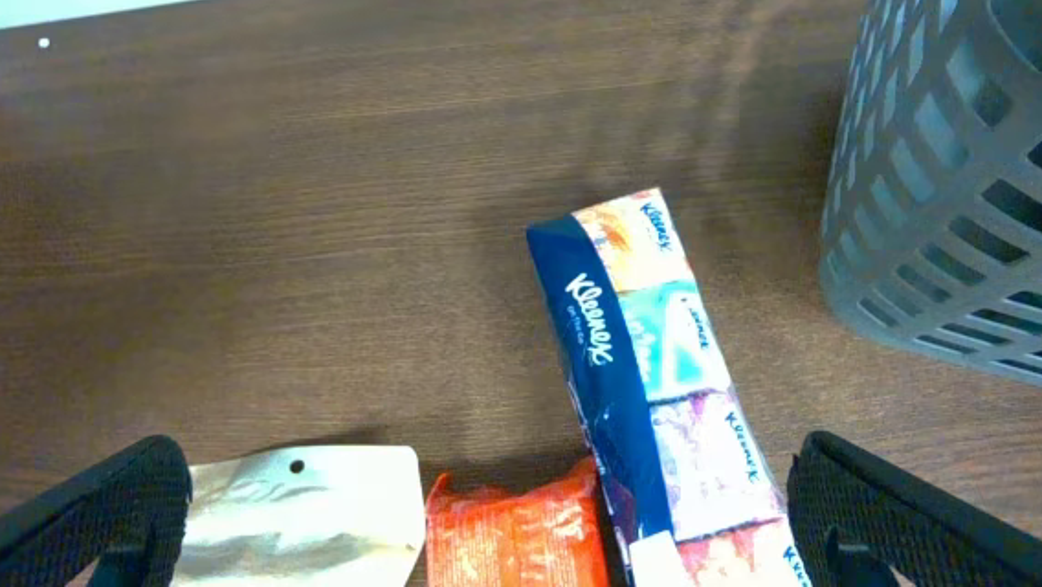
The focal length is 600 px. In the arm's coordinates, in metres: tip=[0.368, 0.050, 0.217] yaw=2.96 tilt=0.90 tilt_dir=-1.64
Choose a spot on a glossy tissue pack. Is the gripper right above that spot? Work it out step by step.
Glossy tissue pack: pixel (690, 488)
Going straight down, the gripper lands at: (566, 514)
Offset right in the picture ≈ 0.052 m
Offset up in the picture ≈ 0.009 m
Picture right, in the arm's axes = (cos(yaw), sin(yaw)) = (cos(2.96), sin(2.96)) = (-0.984, 0.181)
Picture up, in the arm's axes = (-sin(yaw), cos(yaw)) = (-0.181, -0.984)
Move = offset right × picture right + offset up × picture up = 0.052 × (-0.984, 0.181) + 0.009 × (-0.181, -0.984) = (-0.053, 0.001) m
New position = tip + move = (0.368, 0.050) + (-0.053, 0.001) = (0.315, 0.051) m
Length of the move = √((-0.053)² + 0.001²) = 0.053 m
Lined up (within 0.02 m)? 0.053 ≥ 0.02, so no
